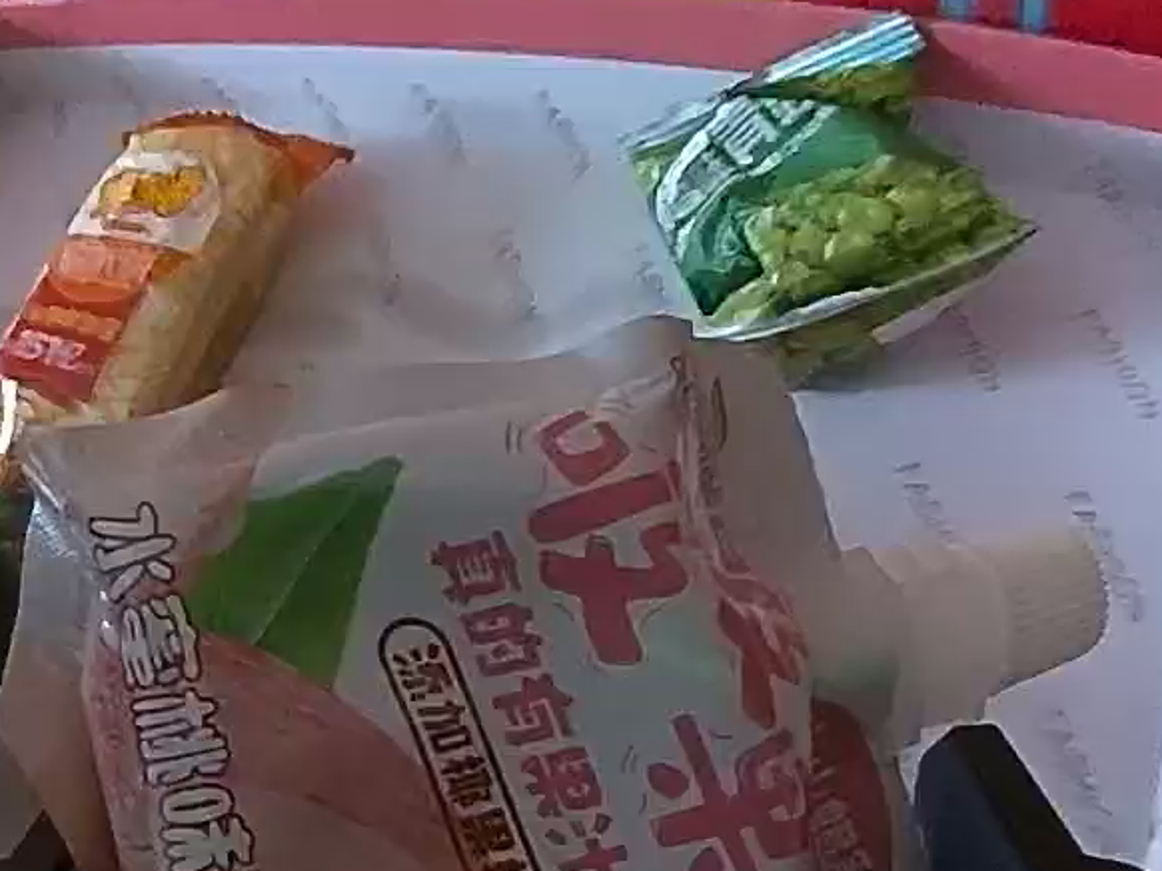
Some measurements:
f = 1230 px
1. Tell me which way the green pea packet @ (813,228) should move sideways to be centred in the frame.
Left.
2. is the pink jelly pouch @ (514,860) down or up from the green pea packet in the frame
Down.
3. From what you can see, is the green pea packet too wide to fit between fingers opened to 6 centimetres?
No.
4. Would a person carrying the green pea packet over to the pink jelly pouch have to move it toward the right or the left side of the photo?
Left.
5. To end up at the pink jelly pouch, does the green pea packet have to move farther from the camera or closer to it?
Closer.
